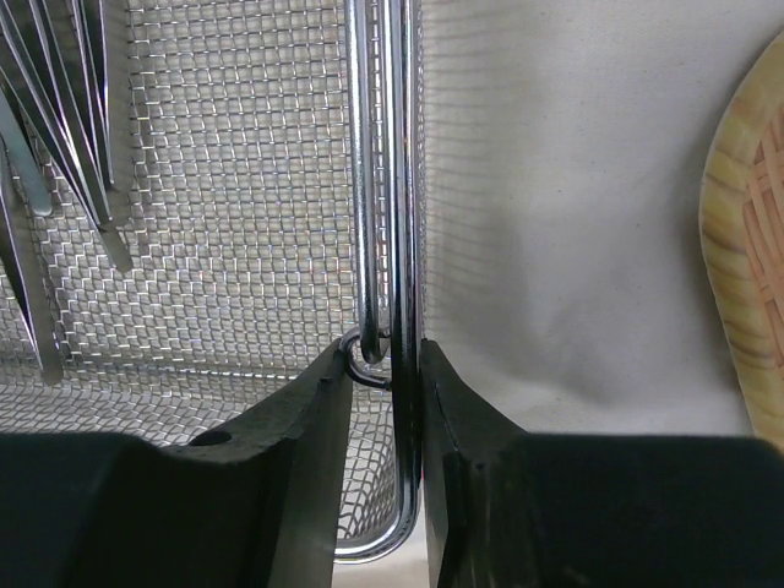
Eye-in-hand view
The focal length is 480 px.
How far do the fingertips need to slide left or right to match up with the tweezers at column 17, row 250? Answer in centimeters. Roughly is fine.
left: 15
How much more must the gripper move forward for its fingers to be level with the tweezers at column 17, row 250? Answer in centimeters. Roughly is fine. Just the number.
5
